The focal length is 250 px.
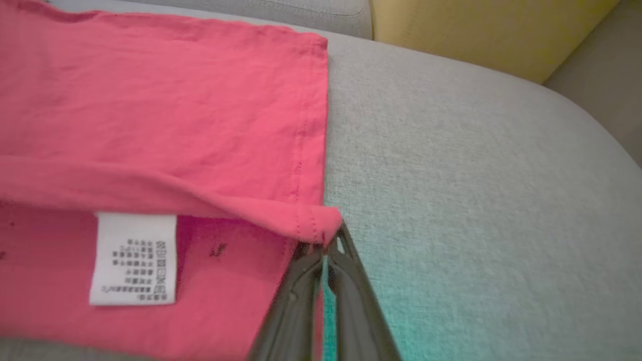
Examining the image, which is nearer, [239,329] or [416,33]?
[239,329]

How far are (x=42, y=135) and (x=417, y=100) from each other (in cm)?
24.2

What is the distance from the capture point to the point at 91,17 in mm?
186

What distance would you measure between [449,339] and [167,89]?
0.674 ft

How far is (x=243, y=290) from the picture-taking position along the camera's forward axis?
9.9 centimetres

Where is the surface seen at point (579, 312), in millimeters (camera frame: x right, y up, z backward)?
(141, -61, -128)

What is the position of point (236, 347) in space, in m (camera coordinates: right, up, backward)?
(-0.030, -0.052, -0.087)

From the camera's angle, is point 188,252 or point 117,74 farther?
point 117,74

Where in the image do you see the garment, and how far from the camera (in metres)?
(150,99), 0.143 metres

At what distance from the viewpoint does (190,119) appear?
0.140 meters

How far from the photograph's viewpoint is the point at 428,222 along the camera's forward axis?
5.49 inches

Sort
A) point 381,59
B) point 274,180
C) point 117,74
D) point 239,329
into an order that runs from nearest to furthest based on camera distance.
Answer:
1. point 239,329
2. point 274,180
3. point 117,74
4. point 381,59

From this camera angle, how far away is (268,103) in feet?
0.522

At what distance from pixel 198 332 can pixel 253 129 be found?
105 millimetres

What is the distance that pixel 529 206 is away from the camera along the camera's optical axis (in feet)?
0.529

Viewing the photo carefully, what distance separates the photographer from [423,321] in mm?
113

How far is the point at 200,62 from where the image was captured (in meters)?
0.172

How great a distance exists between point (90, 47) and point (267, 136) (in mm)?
148
